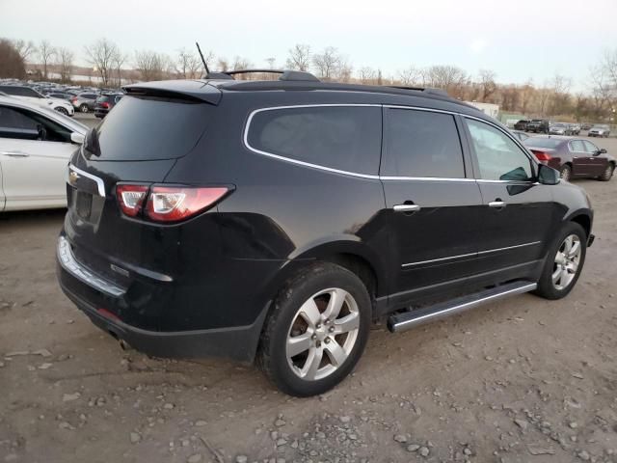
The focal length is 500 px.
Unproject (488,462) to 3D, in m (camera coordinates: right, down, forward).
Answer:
(0.92, 1.18, 2.57)

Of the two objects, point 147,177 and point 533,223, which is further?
point 533,223

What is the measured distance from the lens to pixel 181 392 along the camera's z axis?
3021mm

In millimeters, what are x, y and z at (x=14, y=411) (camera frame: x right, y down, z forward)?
(-1590, 974, 2732)

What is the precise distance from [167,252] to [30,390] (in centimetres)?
135

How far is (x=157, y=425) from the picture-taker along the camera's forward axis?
2.70 meters

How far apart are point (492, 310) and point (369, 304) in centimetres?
197

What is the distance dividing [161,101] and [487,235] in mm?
2507

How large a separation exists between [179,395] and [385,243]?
1.53 m

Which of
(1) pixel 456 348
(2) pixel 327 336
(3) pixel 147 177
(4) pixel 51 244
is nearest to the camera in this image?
(3) pixel 147 177

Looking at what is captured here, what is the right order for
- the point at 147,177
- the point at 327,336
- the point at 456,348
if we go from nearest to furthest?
the point at 147,177 → the point at 327,336 → the point at 456,348

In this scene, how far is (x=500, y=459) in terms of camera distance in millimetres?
2604

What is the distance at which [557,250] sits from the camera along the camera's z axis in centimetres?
466

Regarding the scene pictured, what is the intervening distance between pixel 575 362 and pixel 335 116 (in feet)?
8.19

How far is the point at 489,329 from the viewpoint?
417 cm

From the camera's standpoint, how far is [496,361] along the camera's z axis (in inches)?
143

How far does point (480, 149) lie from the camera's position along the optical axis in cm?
386

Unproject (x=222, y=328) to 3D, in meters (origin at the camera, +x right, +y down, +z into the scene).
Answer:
(-0.45, 0.50, 2.61)

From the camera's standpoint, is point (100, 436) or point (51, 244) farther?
point (51, 244)

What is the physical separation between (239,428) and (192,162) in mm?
1442

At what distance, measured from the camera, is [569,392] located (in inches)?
128

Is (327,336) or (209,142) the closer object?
(209,142)

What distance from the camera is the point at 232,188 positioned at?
250cm
